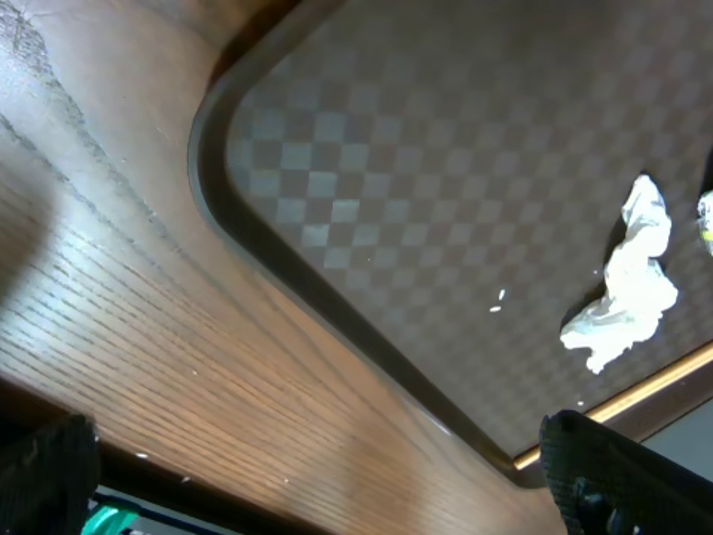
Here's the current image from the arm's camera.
Distance from camera to point [95, 287] minus distance to point [5, 156]: what is it in inches? Digits only. 1.5
Compute the depth of point [676, 168] in camera coordinates. Use inches. Digits only. 10.5
What is the distance between the camera and point [339, 277] in inches? Digits only. 9.4
Quick one: depth of point [168, 223] in inches? Digits only. 7.8
Estimate the camera's range to point [250, 274]. Use inches. Digits only. 8.8
From the viewpoint of this shot, is point [285, 274] under 4 inches away? no
I'd like to know the distance between point [95, 287] and point [168, 223]. Use inches. Digits only. 1.8
